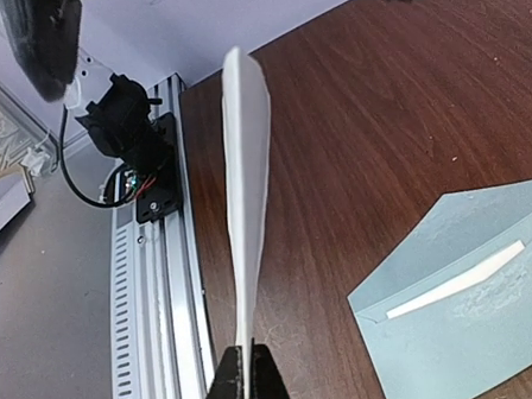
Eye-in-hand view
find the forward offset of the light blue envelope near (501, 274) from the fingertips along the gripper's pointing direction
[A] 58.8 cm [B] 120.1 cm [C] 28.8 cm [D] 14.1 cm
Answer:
D
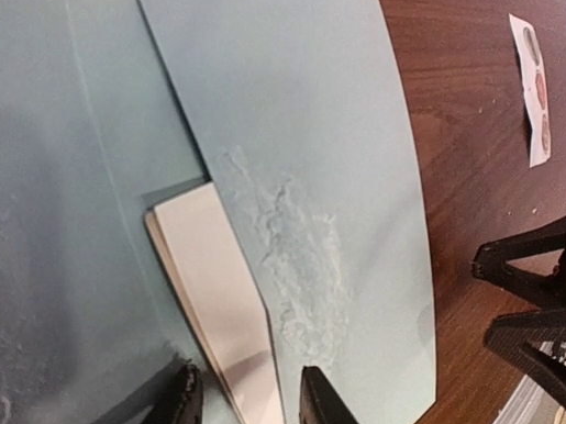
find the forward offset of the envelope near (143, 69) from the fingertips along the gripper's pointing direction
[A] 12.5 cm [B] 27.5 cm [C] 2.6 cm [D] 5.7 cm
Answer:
C
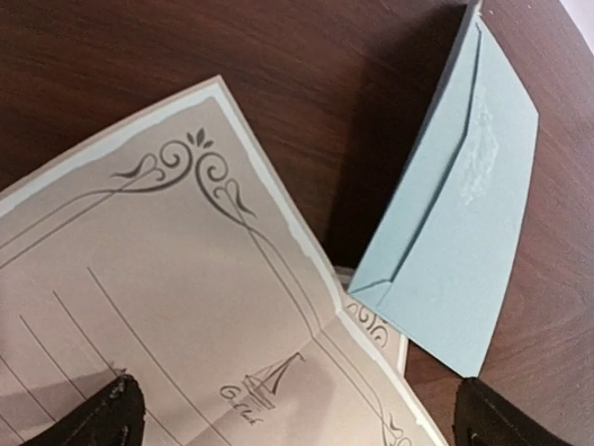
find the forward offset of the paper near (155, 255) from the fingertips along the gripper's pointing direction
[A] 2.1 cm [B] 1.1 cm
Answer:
A
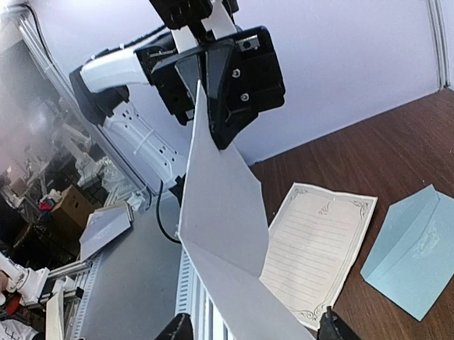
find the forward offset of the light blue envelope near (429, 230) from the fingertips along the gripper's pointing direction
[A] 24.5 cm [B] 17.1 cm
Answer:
A
